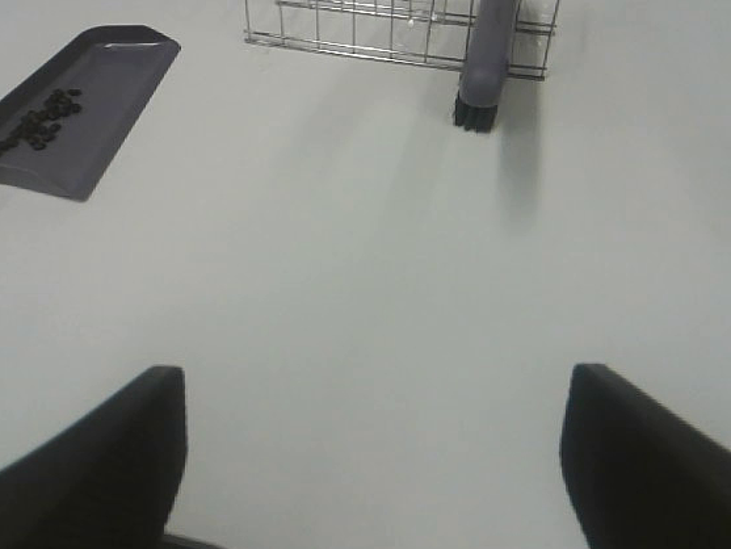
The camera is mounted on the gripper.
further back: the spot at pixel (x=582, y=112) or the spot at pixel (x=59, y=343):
spot at pixel (x=582, y=112)
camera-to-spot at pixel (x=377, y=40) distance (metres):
0.650
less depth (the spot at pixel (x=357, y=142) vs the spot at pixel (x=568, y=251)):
spot at pixel (x=568, y=251)
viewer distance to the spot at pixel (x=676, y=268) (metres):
0.462
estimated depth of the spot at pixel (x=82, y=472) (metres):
0.082
